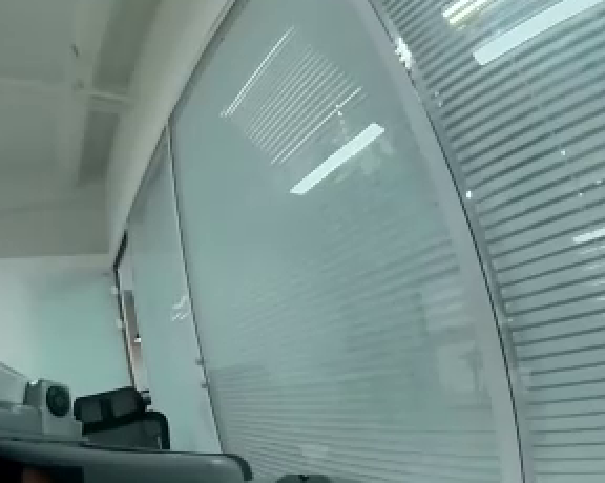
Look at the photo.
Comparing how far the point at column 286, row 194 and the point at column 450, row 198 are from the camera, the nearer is the point at column 450, row 198.
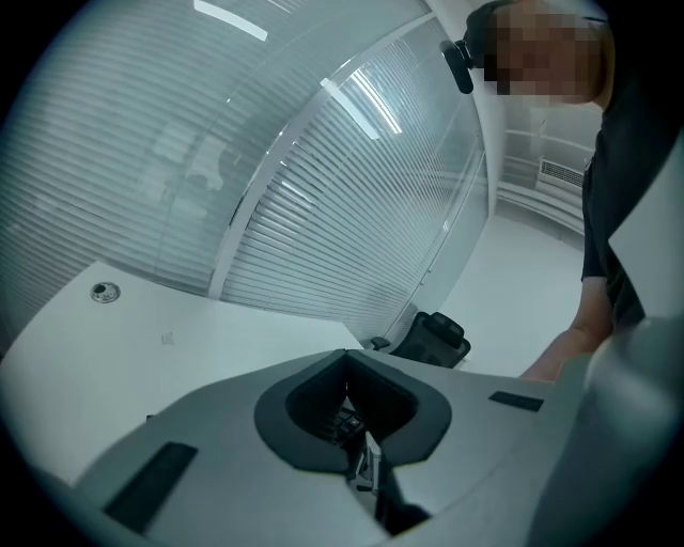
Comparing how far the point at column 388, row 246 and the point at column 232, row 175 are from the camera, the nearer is the point at column 232, row 175.
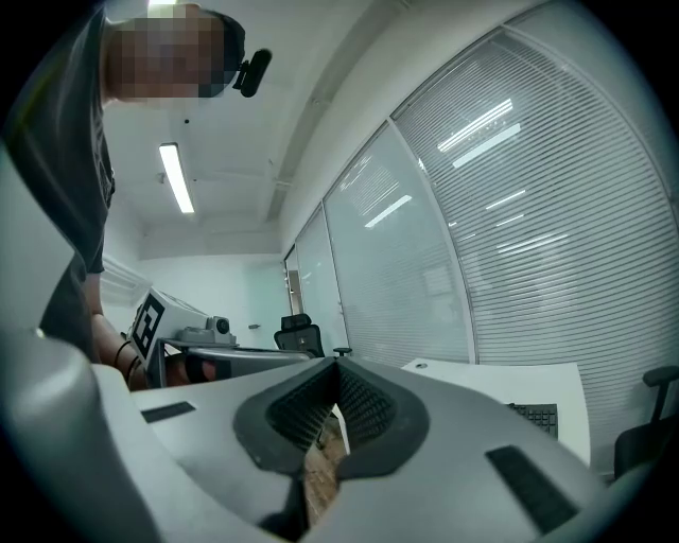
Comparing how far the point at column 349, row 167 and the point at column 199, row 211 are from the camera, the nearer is the point at column 349, row 167.
